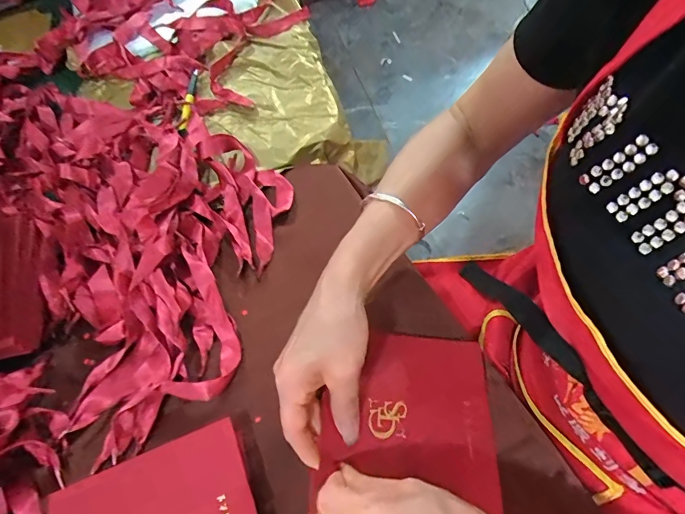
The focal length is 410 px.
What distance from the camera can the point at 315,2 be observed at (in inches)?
62.84

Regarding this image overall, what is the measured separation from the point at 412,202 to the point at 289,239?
161 millimetres

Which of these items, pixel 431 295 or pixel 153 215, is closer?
pixel 153 215

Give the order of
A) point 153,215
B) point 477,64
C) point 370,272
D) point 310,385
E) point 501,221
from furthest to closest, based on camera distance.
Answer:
point 477,64 > point 501,221 > point 153,215 > point 370,272 > point 310,385

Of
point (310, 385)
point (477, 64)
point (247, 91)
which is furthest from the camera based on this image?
point (477, 64)

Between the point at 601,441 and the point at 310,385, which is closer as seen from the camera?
the point at 310,385

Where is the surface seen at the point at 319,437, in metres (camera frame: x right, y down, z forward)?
(-0.016, 0.127, 0.284)

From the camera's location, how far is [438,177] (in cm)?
33.5

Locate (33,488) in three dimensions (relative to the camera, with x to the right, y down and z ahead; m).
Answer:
(-0.260, 0.195, 0.341)

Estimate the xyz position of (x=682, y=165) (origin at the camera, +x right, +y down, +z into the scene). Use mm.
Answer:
(144, -39, 172)

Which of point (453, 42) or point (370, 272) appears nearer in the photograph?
point (370, 272)

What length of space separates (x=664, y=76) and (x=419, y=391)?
0.829 ft

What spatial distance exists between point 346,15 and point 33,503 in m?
1.714

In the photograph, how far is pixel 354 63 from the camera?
4.532ft

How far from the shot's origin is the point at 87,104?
0.518 meters

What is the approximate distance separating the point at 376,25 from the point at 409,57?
0.259m

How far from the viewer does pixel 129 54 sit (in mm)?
576

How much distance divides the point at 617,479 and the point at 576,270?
208 mm

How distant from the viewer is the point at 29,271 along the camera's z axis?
417 mm

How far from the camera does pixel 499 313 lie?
44.8 cm

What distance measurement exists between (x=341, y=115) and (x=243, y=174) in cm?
16.5

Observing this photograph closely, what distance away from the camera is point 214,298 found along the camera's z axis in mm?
403

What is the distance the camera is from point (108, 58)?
0.591 meters
